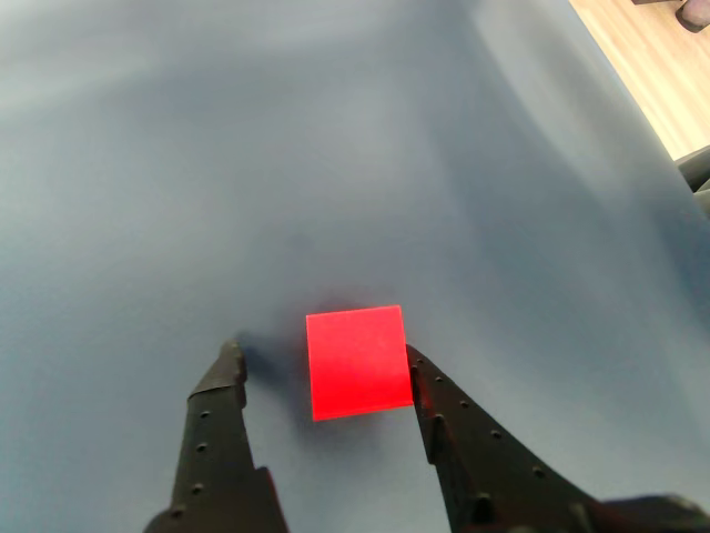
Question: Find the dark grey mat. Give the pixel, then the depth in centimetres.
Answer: 279,167, 14.3 centimetres

